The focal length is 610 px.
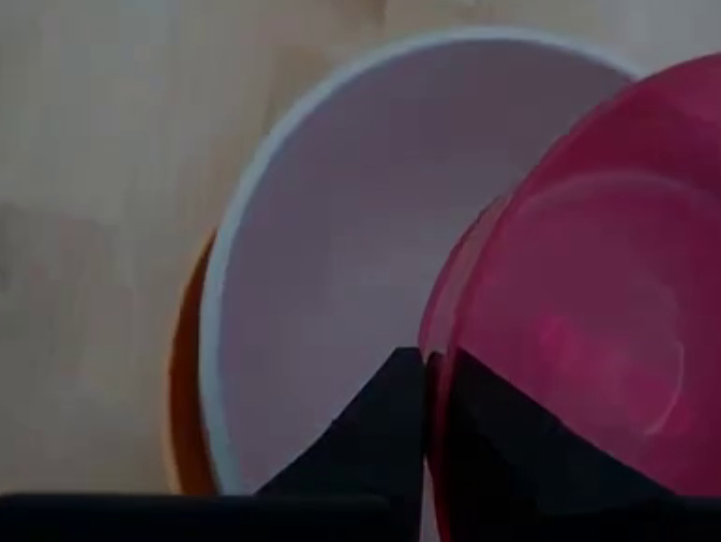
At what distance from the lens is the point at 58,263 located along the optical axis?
0.687ft

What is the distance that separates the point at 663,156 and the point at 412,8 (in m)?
0.196

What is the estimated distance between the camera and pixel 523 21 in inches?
12.13

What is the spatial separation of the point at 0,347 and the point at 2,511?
0.188 metres

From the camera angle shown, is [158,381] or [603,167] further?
[158,381]

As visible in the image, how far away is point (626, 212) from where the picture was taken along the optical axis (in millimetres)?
130

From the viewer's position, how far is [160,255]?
220mm

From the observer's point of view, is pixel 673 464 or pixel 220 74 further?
pixel 220 74

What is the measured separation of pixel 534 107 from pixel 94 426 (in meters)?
0.168

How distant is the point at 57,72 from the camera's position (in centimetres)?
22.9

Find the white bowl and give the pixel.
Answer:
[323,244]

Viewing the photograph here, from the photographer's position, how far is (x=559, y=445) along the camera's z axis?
0.224 feet

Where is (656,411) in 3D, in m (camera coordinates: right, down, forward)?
(0.065, 0.031, 0.133)

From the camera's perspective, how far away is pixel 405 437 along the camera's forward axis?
0.070 m

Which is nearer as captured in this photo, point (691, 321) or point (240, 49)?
point (691, 321)

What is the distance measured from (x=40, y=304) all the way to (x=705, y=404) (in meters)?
0.198

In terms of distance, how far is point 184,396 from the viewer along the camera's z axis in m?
0.146

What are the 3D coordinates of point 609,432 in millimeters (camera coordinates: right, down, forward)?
(53, 35, 130)
